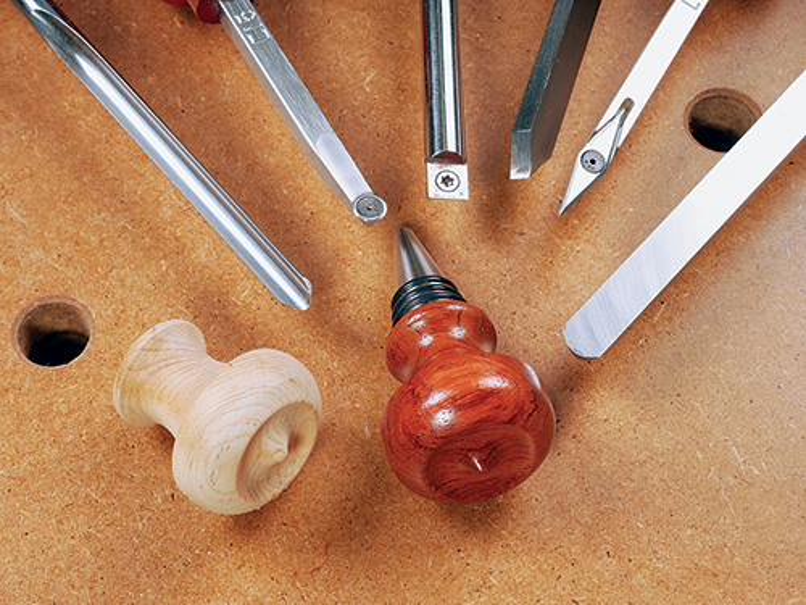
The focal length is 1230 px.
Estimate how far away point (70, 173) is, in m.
0.34
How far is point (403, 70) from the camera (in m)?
0.36
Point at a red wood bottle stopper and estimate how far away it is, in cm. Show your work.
Location: (455, 391)
Opposite edges: (400, 229), (490, 497)
Size in pixels = sqrt((490 - 400)^2 + (497 - 229)^2) = 283 px
True size ≈ 6.5 cm
Distance from the camera = focal length * true size / size in pixels = 1230 * 6.5 / 283 = 28.3 cm
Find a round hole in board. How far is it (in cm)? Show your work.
Location: (52, 331)
Opposite edges: (15, 342), (91, 320)
Size in pixels = sqrt((91 - 15)^2 + (342 - 320)^2) = 79 px
True size ≈ 2.2 cm
Distance from the camera = focal length * true size / size in pixels = 1230 * 2.2 / 79 = 34.3 cm
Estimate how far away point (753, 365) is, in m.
0.33
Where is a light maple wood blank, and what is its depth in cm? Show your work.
Location: (221, 415)
Opposite edges: (129, 352), (299, 468)
Size in pixels = sqrt((299 - 129)^2 + (468 - 352)^2) = 206 px
True size ≈ 4.8 cm
Distance from the camera = focal length * true size / size in pixels = 1230 * 4.8 / 206 = 28.7 cm
